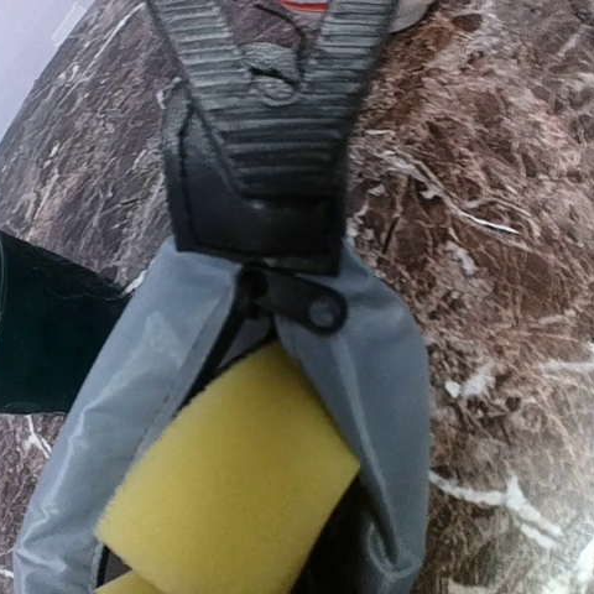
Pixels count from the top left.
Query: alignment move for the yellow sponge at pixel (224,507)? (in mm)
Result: left 6 millimeters and up 35 millimeters
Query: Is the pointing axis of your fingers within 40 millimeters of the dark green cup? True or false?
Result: false
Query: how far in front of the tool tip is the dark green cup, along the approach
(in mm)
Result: ~78 millimeters
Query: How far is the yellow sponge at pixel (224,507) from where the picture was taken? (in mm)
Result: ~57 millimeters
